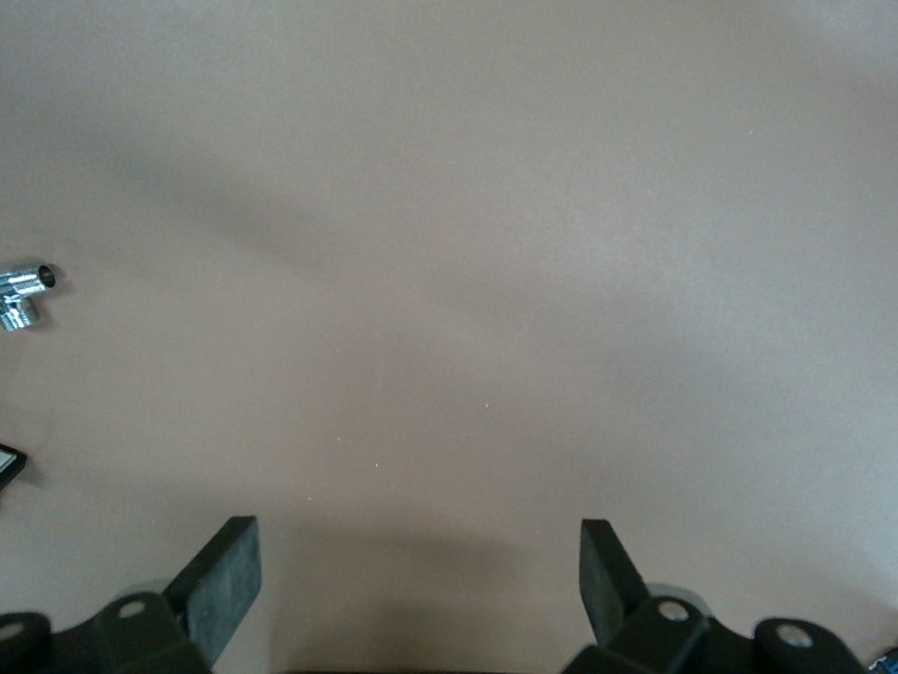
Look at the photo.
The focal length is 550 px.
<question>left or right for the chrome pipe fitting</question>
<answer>left</answer>
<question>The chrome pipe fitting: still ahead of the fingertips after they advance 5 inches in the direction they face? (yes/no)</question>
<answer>Yes.</answer>
